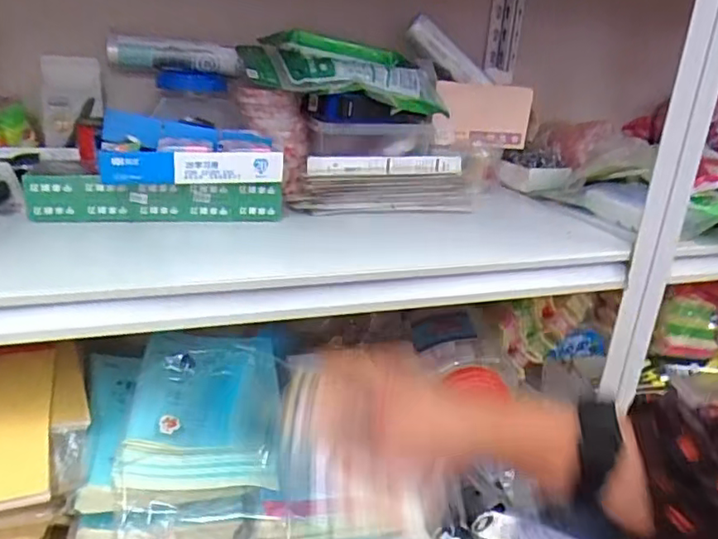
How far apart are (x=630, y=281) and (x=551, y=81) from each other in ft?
1.300

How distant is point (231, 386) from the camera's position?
28.79 inches

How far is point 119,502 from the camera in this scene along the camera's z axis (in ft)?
1.973

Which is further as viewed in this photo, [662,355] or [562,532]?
[662,355]

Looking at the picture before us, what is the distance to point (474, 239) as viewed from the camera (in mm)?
881

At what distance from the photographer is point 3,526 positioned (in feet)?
2.158

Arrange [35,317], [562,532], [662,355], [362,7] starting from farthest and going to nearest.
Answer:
[662,355] → [362,7] → [35,317] → [562,532]

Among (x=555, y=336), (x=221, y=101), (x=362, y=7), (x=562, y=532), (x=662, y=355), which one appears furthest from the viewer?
(x=662, y=355)

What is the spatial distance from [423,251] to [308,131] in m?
0.258

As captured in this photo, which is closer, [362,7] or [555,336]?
[362,7]

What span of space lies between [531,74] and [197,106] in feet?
1.767

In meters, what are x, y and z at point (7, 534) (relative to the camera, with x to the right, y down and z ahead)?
(-0.401, 0.301, 0.656)

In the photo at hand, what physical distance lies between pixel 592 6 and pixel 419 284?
0.518 metres

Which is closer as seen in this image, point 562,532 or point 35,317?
point 562,532

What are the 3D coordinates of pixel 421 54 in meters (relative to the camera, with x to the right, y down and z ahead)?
(0.102, -0.351, 0.939)

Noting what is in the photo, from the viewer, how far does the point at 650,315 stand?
81.5cm

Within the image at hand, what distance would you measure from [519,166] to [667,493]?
0.780 metres

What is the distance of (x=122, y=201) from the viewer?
74.6 cm

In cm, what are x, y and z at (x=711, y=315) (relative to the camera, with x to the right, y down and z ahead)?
(80.5, 10.4, 132.4)

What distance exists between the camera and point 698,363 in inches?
50.02

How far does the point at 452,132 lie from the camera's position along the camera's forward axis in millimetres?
955

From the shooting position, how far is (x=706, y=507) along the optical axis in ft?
1.035

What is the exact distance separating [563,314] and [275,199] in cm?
65.1
